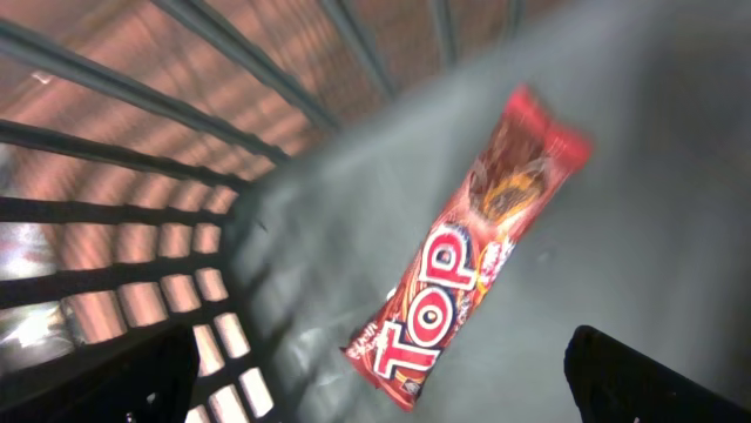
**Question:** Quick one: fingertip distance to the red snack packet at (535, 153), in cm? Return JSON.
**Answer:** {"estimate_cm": 15.5}

